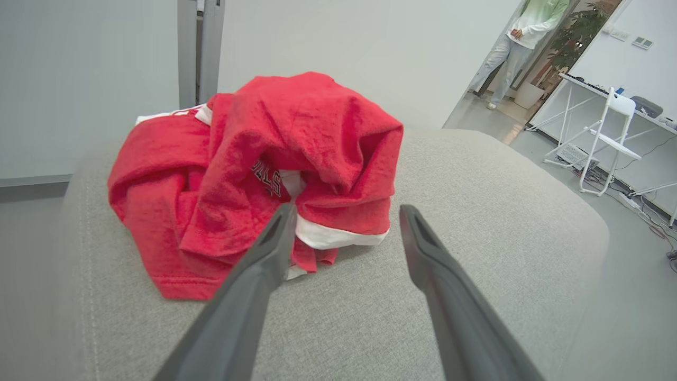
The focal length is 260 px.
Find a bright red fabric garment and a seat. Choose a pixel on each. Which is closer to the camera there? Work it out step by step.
Bright red fabric garment: pixel (172, 155), depth ~ 19.5 cm
Seat: pixel (619, 103), depth ~ 202.9 cm
Comparison: 19.5 < 202.9
Closer to the camera: bright red fabric garment
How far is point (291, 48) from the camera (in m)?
0.628
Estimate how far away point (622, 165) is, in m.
2.555
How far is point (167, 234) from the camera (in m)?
0.188
